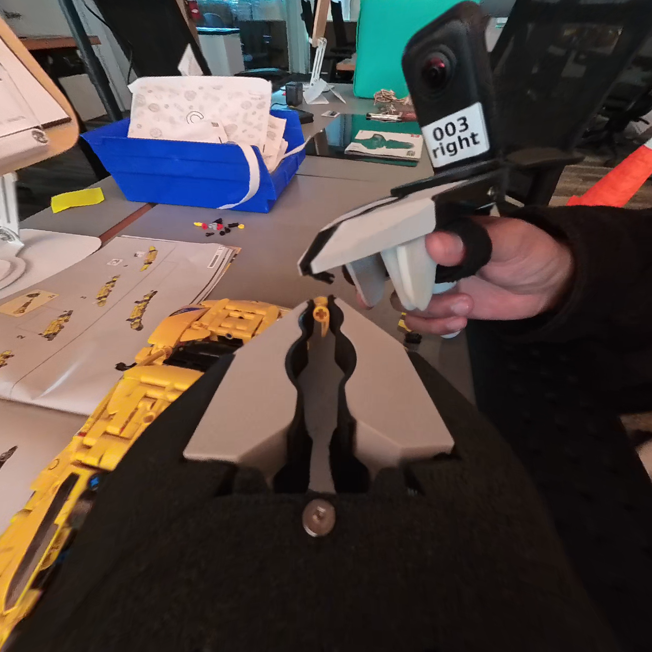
Input: Depth of the grey table at [267, 254] from the viewer?
Output: The grey table at [267, 254] sits about 15.0 in away.
Input: Does the car at [147, 381] appear deeper in the image than the blue bin at [196, 172]?
Output: Nope
Input: Please tell me the depth of the open manual at [87, 318] as seen from the camera.
Output: I'd say 11.4 in.
Input: Estimate the distance from the camera to the spot at [491, 190].
Output: Maybe 5.5 in.
Input: Estimate depth: the spot at [230, 345].
Output: Approximately 9.1 in.
